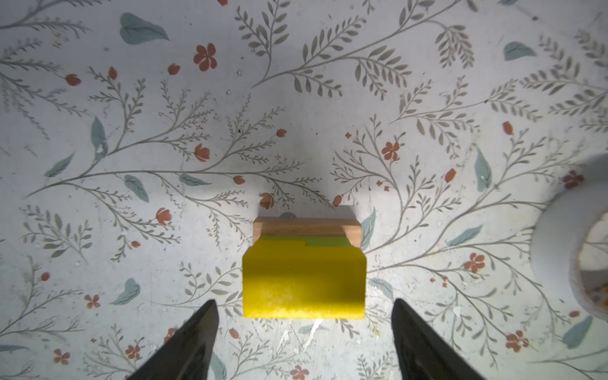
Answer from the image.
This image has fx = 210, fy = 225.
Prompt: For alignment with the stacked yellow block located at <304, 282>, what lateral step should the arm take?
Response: 0.1 cm to the right, roughly.

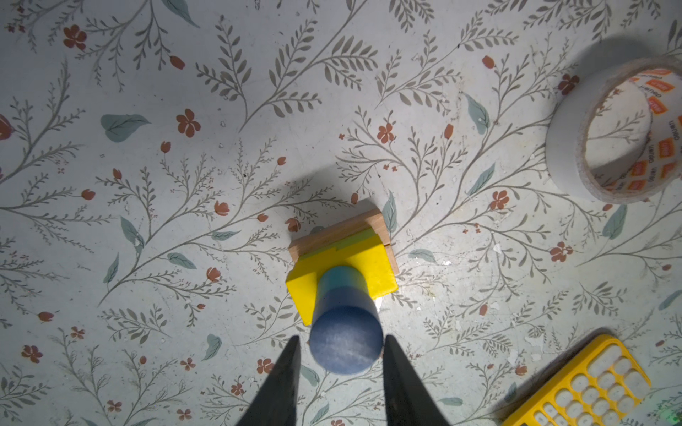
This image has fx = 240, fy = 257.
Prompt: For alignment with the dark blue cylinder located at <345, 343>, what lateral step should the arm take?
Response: 0.2 cm to the right, roughly.

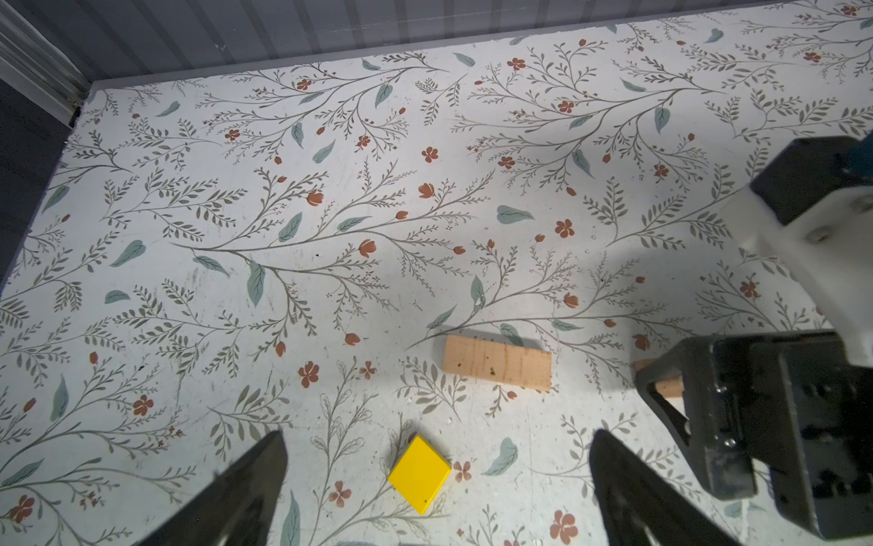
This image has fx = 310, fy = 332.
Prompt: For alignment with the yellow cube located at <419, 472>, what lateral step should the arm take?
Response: 0.9 cm to the left, roughly.

